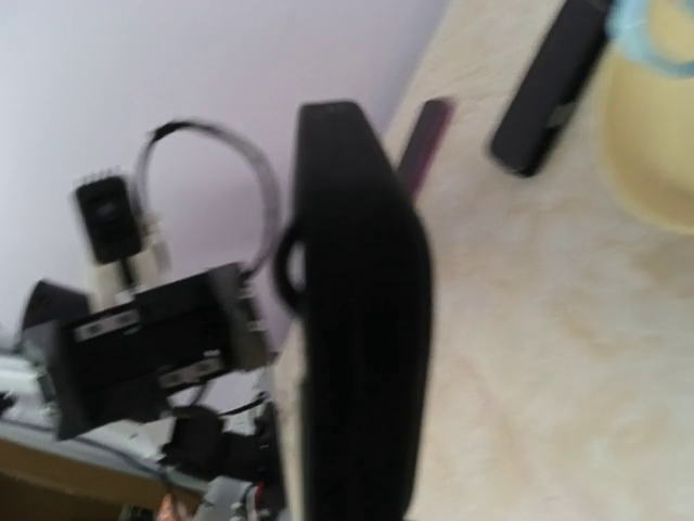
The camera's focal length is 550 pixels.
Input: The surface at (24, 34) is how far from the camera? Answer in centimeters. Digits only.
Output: 65.0
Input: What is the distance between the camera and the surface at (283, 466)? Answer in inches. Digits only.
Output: 26.5
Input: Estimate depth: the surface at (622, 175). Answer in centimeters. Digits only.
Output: 27.7
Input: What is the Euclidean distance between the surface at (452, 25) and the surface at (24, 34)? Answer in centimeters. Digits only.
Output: 56.5
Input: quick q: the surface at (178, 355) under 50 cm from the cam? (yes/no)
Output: yes
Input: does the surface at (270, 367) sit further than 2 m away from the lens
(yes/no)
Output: no
